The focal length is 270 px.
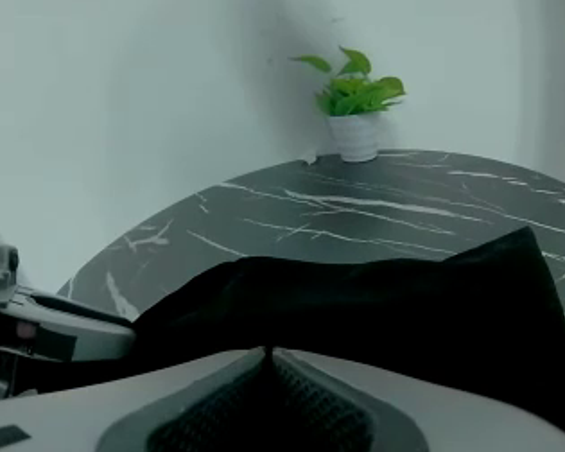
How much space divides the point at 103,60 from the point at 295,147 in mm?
488

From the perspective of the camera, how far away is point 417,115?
592 millimetres

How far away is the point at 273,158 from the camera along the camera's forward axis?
24.56 inches

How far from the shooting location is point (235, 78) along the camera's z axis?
533 mm

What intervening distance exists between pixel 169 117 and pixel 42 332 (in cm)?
53.9

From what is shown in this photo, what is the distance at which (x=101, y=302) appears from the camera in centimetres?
30.3

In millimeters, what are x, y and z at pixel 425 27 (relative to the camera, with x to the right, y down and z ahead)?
(330, -449, 494)

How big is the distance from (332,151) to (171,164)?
1.268 feet

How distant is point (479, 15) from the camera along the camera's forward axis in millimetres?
474

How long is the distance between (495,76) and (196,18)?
74.0 centimetres

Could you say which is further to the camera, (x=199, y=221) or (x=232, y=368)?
(x=199, y=221)

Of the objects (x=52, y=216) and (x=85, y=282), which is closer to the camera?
(x=85, y=282)

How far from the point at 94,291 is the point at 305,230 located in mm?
309

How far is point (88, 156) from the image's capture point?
0.574m

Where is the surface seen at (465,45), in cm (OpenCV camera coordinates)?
(44.6, -43.3, 51.2)

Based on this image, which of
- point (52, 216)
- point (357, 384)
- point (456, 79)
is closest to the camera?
point (357, 384)

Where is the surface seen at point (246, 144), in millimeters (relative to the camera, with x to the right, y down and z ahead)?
(-82, -188, 603)

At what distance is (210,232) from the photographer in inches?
16.10

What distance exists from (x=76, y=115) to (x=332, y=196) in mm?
621

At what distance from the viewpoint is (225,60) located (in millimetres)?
513

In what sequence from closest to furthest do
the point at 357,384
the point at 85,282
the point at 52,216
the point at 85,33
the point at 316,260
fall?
the point at 357,384
the point at 316,260
the point at 85,282
the point at 85,33
the point at 52,216

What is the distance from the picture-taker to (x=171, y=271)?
33.3 centimetres

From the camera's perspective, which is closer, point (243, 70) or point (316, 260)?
point (316, 260)
